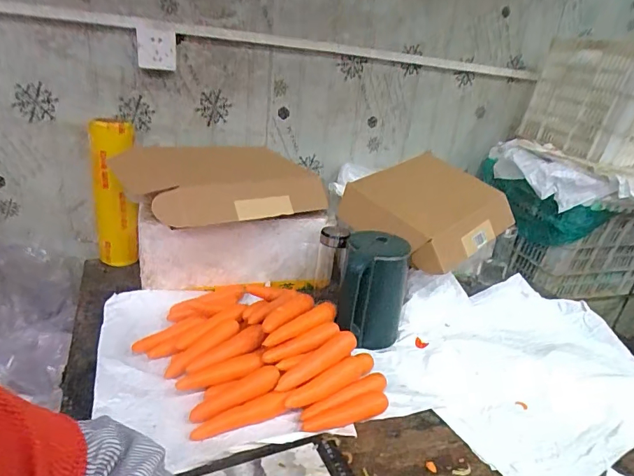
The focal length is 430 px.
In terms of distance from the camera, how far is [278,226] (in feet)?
3.27

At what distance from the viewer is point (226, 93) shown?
1151mm

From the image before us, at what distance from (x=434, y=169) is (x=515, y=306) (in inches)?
15.67

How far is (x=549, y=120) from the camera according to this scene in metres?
1.34

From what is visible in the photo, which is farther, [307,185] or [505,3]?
[505,3]

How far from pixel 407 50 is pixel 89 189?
98.7cm

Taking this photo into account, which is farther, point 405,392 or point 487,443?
point 405,392

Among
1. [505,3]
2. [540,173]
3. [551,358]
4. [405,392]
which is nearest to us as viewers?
[405,392]

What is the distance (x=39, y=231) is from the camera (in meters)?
1.06

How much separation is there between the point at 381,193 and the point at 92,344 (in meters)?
0.71

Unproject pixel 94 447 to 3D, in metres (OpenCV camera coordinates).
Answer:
(-0.172, 0.161, 0.328)

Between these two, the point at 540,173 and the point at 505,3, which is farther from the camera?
the point at 505,3

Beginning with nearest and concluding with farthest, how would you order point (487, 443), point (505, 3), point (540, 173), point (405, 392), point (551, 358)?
point (487, 443), point (405, 392), point (551, 358), point (540, 173), point (505, 3)

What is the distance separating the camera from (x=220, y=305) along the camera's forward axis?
0.91 meters

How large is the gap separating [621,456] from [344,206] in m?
0.75

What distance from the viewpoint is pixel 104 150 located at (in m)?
0.99

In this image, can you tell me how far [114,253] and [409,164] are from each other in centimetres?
79.5

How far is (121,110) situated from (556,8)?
1403 mm

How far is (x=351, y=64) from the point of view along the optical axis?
1.22 m

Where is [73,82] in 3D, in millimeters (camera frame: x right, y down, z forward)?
(-559, -355, 976)

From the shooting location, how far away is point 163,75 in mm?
1028

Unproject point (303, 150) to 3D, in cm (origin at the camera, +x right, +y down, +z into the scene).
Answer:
(-3.9, -26.1, 126.9)

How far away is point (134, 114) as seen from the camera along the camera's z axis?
1029 mm
